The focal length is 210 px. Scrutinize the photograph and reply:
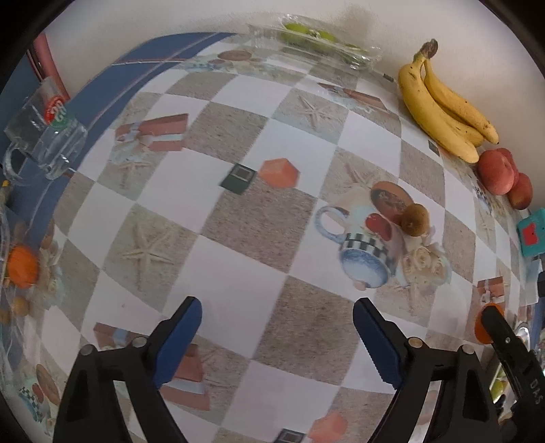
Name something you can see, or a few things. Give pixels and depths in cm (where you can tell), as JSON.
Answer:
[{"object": "held orange", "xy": [480, 327]}, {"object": "brown kiwi", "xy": [415, 220], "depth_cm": 13.7}, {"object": "glass mug", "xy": [44, 136]}]

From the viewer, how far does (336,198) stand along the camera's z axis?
0.155 m

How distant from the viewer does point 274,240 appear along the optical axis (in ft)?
0.464

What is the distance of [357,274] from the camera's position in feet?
0.460

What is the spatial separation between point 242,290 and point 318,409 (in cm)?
10.3

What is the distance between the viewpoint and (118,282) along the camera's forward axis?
0.395 ft

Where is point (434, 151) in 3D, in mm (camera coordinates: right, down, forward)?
(199, -112, 189)

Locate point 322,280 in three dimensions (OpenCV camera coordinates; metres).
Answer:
(0.031, 0.027, 0.137)

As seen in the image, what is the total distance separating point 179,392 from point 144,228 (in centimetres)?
12.1

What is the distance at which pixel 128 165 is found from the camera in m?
0.147

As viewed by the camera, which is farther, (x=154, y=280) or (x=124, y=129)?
(x=124, y=129)

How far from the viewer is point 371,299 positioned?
0.446 ft

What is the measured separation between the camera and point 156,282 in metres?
0.125

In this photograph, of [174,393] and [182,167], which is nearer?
[174,393]

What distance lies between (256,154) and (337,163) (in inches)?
2.69

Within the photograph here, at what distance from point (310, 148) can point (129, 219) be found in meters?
0.160

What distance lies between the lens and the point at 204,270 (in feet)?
0.430

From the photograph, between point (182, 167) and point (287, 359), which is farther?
point (182, 167)
